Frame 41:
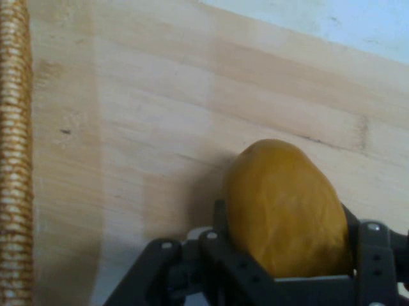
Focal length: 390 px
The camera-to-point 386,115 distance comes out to 23 centimetres.
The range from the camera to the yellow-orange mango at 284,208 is 14 centimetres.
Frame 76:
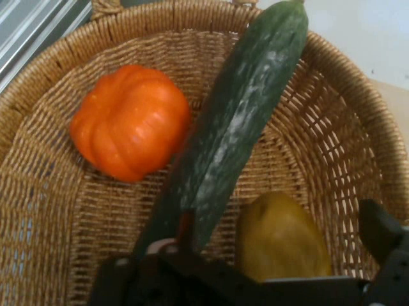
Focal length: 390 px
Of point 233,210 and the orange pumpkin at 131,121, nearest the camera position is the orange pumpkin at 131,121.
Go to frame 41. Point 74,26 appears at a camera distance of 22 centimetres.
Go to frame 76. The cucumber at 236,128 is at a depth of 21 centimetres.
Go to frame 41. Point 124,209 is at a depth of 20 centimetres.
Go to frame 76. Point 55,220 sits 28 centimetres from the camera.
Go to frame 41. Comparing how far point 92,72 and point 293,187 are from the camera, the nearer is point 293,187.
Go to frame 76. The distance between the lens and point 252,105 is 21 centimetres.
